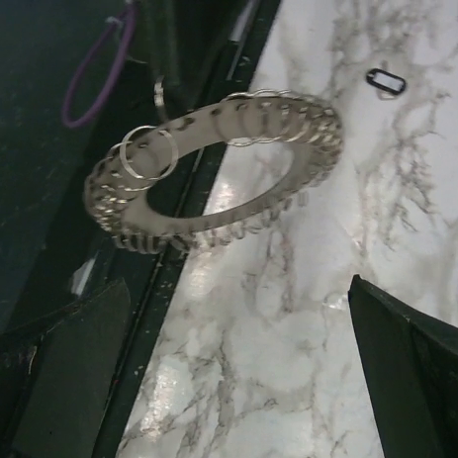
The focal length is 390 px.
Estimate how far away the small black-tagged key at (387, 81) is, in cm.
43.8
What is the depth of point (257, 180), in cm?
42.3
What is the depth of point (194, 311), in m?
0.388
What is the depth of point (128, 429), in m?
0.362
